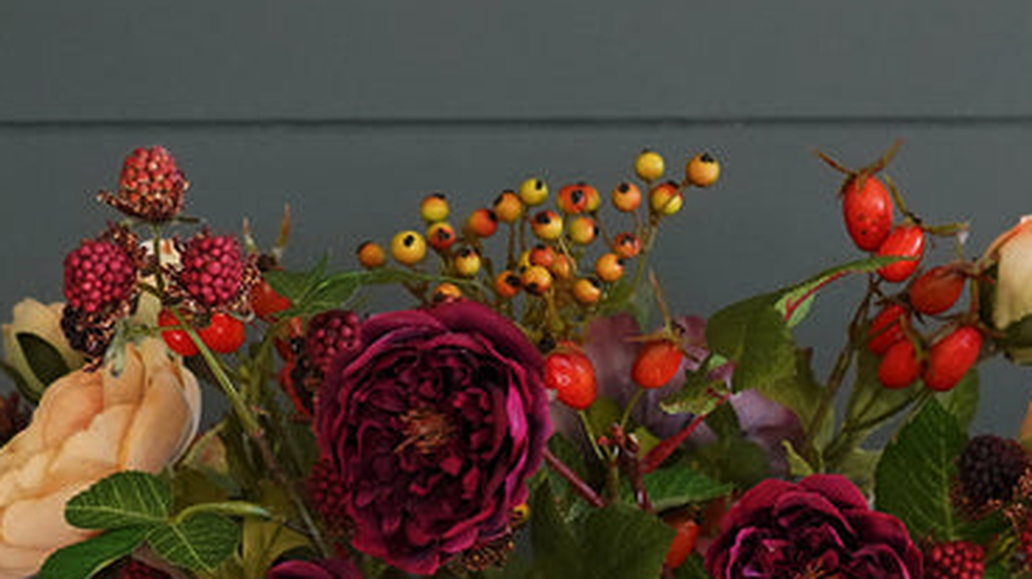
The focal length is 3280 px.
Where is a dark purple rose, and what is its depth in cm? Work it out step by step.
Position in the image: (434, 432)
Edges: (398, 566), (468, 300)
Size in the image = sqrt((468 - 398)**2 + (566 - 300)**2) = 275 px
Physical size ~ 7.8 cm
Distance from the camera = focal length * physical size / size in the image = 3280 * 7.8 / 275 = 93.0 cm
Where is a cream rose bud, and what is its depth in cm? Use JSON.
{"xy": [71, 460], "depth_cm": 99.8}
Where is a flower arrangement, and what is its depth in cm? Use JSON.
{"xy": [619, 471], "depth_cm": 101.6}
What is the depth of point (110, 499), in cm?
97.4
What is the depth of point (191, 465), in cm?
104.8
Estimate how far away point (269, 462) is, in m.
1.008
